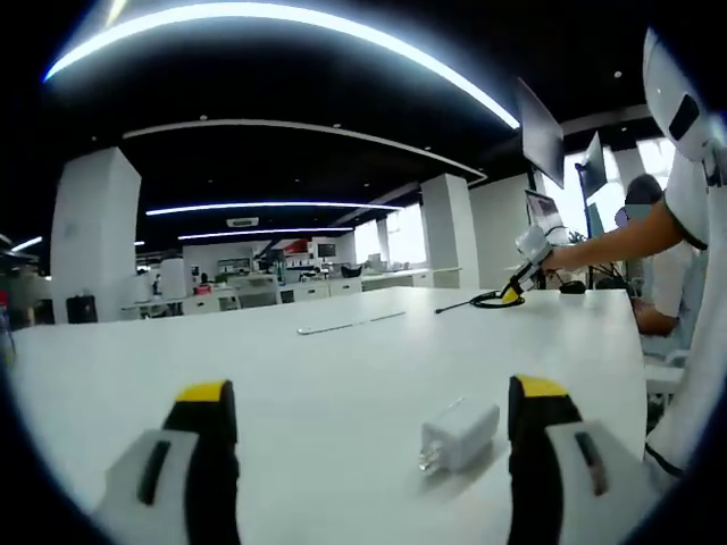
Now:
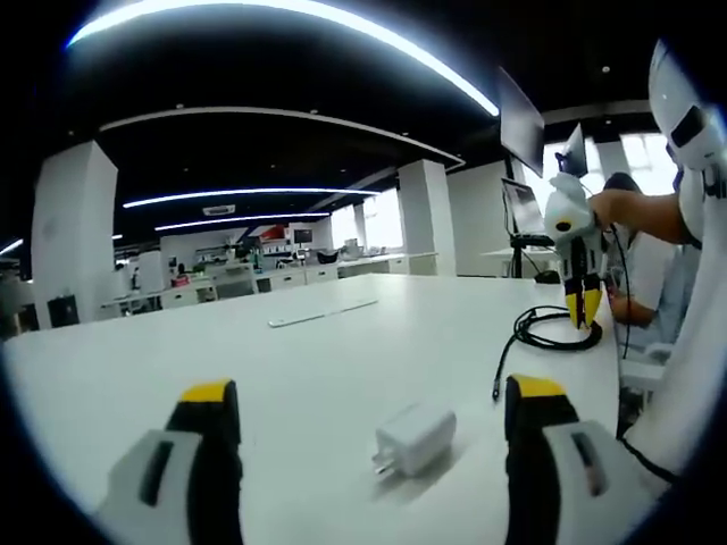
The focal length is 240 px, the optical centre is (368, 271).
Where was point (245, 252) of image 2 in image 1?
[268, 265]
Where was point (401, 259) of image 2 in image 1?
[425, 274]
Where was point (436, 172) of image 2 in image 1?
[459, 186]
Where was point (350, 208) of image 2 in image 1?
[373, 223]
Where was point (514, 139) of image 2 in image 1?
[535, 150]
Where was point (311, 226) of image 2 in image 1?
[335, 241]
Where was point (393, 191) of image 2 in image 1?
[416, 206]
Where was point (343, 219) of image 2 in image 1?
[366, 234]
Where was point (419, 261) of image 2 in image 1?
[443, 276]
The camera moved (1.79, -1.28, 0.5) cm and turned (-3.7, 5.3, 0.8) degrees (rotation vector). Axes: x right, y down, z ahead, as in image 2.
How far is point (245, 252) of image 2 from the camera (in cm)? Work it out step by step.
Same point in image 1: (268, 265)
Lens distortion: too large to triangulate
Depth by eye: about 565.1 cm
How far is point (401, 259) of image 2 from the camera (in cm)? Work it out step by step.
Same point in image 1: (425, 274)
Lens distortion: small
Without the rotation = (425, 274) rotated by (3.7, -5.3, -0.8) degrees = (402, 258)
Disparity in x = 402 - 401 = 1 px, too small to triangulate
Depth by eye: about 340.3 cm
